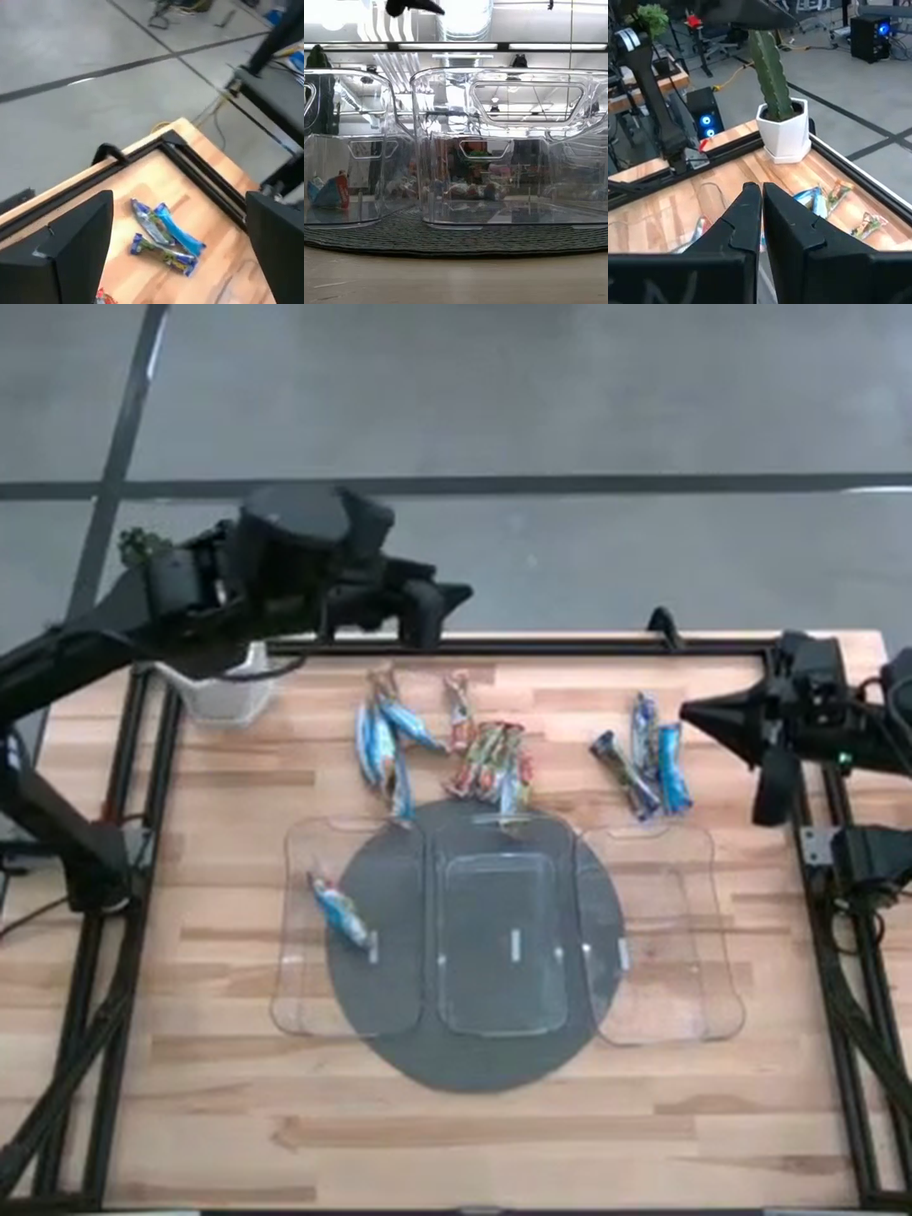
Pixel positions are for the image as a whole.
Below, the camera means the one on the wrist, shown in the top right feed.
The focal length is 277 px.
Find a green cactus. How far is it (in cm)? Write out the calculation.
Pixel: (779, 110)
Endpoints: (757, 77), (783, 70)
Size in the image = sqrt((783 - 757)^2 + (77 - 70)^2) = 27 px
Physical size ≈ 6.2 cm
Distance from the camera = focal length * physical size / size in the image = 277 * 6.2 / 27 = 63.6 cm
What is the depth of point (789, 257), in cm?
7.2
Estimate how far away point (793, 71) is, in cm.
372.8
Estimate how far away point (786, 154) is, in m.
0.74
